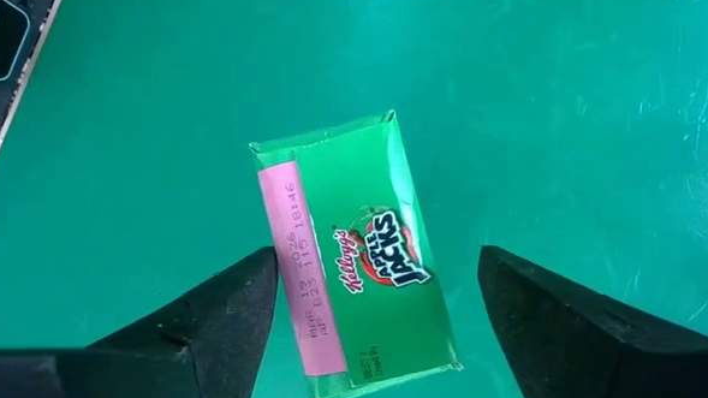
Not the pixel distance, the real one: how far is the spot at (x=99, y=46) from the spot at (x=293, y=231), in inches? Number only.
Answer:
8
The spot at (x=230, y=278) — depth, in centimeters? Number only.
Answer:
8
